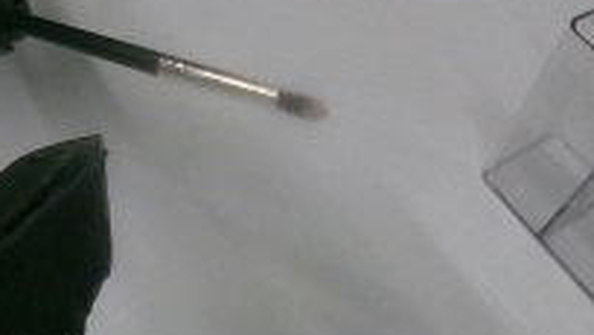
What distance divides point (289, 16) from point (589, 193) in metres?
0.192

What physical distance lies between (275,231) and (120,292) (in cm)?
7.0

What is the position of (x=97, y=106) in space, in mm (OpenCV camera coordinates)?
(-99, -31, 314)

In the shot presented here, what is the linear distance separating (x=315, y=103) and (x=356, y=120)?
0.023 meters

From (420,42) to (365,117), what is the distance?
0.231 ft

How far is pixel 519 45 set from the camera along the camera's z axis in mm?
375

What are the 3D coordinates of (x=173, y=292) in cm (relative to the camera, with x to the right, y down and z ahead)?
(-5.1, 5.2, 26.5)

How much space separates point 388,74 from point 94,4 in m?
0.170

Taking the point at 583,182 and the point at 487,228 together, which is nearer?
the point at 583,182

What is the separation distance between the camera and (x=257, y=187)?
298 millimetres

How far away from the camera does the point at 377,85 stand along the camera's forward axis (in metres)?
0.344

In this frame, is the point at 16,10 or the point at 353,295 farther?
the point at 353,295

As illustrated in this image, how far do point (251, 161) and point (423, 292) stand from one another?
0.329 feet

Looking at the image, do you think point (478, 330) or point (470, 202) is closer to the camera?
point (478, 330)

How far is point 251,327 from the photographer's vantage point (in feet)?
0.855

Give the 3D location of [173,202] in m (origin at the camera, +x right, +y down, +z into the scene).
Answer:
(-0.056, 0.016, 0.289)

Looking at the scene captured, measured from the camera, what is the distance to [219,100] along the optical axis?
32.5 centimetres

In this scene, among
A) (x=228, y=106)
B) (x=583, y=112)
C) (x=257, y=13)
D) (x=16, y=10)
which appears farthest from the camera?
(x=257, y=13)

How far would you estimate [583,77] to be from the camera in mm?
240

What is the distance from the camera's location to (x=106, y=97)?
12.51 inches

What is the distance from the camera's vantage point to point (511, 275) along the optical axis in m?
0.287

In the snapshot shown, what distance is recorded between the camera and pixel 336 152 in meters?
0.314

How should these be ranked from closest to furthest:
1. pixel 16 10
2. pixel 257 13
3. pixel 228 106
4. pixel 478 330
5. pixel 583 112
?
pixel 16 10, pixel 583 112, pixel 478 330, pixel 228 106, pixel 257 13
